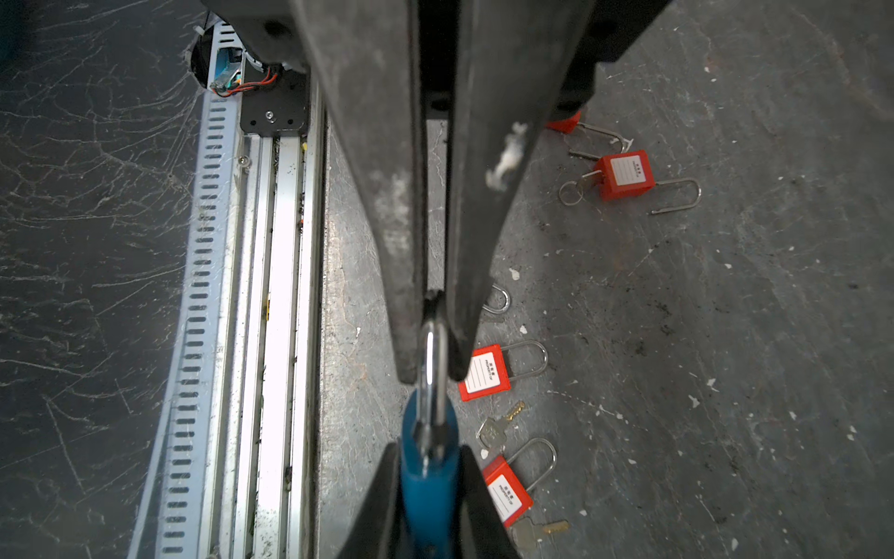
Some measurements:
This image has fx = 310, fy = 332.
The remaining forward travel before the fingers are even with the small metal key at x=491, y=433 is 14 centimeters.
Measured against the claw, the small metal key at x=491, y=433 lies right.
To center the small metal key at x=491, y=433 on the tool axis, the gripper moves 6 centimeters right and 16 centimeters down.
